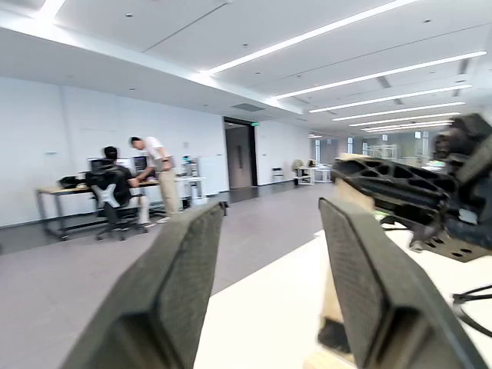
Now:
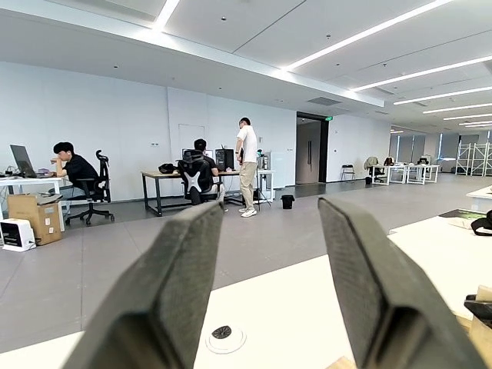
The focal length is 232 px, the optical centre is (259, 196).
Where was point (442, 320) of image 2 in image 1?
on the gripper
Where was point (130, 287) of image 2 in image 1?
on the gripper
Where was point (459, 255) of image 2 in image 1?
hidden
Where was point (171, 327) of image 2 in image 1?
on the gripper
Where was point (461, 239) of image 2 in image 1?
hidden
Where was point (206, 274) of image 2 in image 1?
on the gripper
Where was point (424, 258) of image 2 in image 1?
hidden
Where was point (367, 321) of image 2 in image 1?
on the gripper
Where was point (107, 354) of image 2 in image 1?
on the gripper
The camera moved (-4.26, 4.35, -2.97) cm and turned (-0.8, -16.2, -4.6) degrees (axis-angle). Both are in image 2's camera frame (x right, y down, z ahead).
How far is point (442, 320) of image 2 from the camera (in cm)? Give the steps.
In image 1: it moves with the camera, so can't triangulate
Estimated depth ≈ 4.7 cm
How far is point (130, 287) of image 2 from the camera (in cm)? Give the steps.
In image 1: it moves with the camera, so can't triangulate
Estimated depth ≈ 5.8 cm
